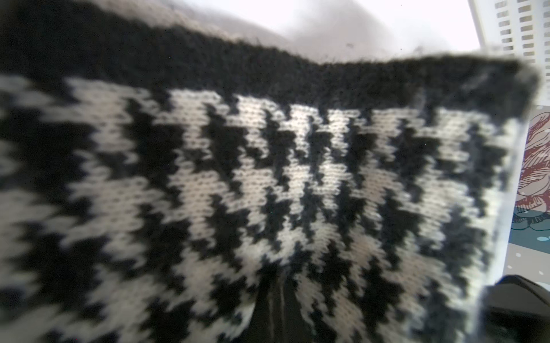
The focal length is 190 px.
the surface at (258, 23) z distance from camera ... 75 millimeters.
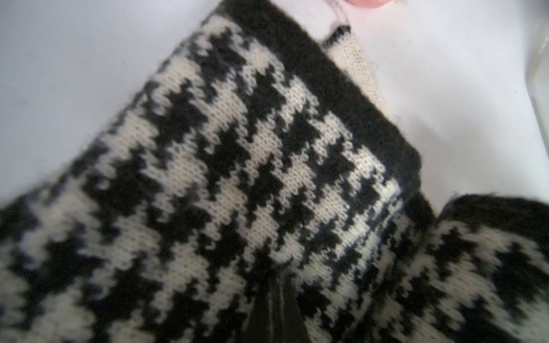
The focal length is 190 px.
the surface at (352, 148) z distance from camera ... 91 millimeters.
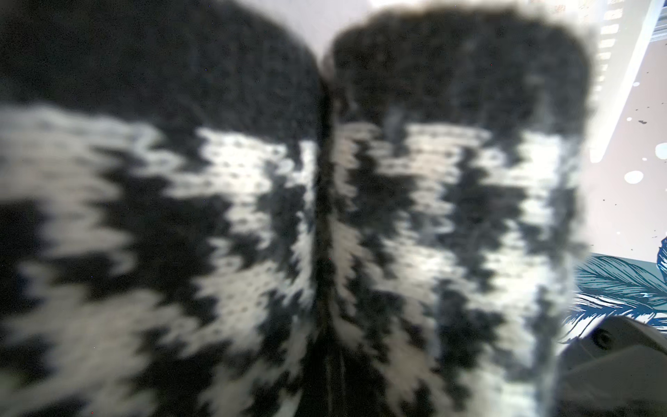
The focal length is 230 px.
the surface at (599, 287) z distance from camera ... 492 millimeters.
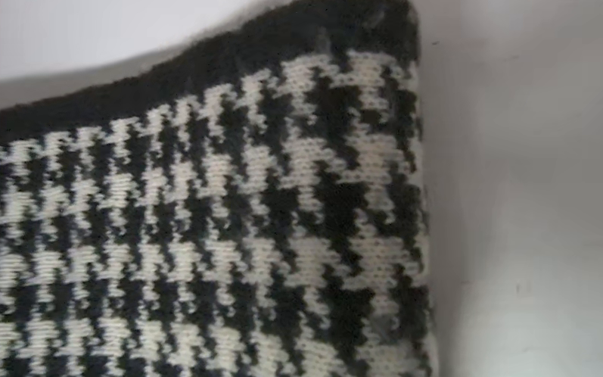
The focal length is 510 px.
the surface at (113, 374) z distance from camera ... 198 millimeters.
